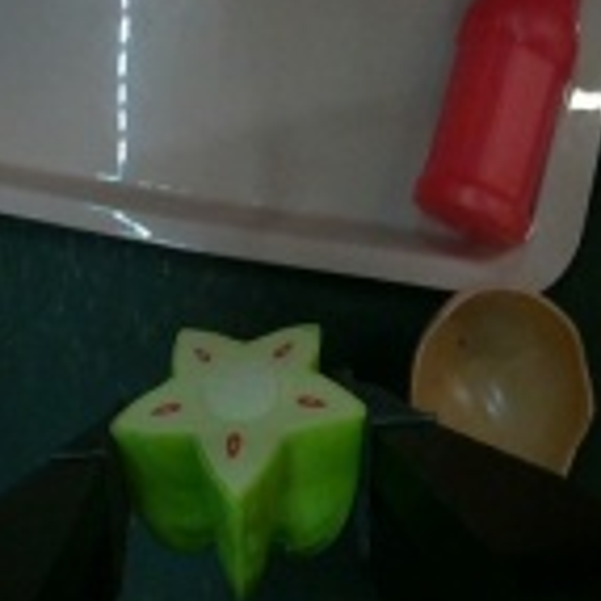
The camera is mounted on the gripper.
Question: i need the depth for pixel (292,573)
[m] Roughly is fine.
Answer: About 0.20 m

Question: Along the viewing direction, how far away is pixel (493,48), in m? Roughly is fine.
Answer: About 0.17 m

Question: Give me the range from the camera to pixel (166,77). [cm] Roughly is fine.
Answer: About 20 cm

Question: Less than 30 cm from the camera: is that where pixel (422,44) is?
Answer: Yep

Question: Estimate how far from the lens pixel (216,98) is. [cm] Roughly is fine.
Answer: About 20 cm

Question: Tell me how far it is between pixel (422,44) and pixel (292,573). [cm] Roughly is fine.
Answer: About 12 cm

